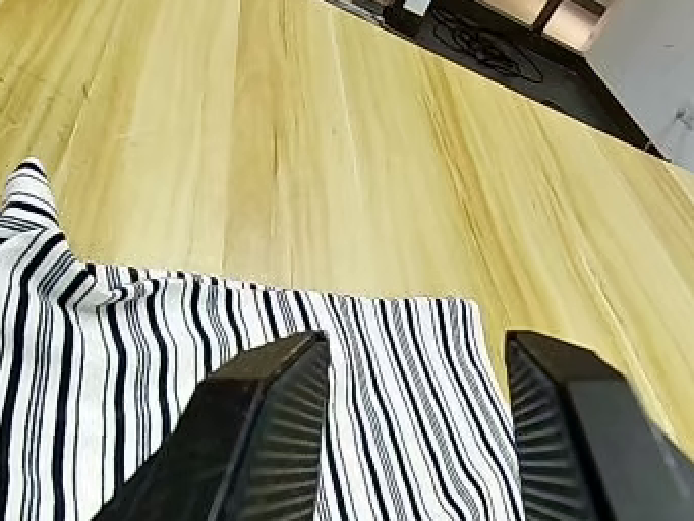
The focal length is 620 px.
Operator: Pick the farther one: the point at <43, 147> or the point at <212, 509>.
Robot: the point at <43, 147>
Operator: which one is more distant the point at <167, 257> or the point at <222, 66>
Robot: the point at <222, 66>
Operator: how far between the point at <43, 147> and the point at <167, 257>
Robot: 8.6 cm
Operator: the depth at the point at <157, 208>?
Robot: 33.6 cm
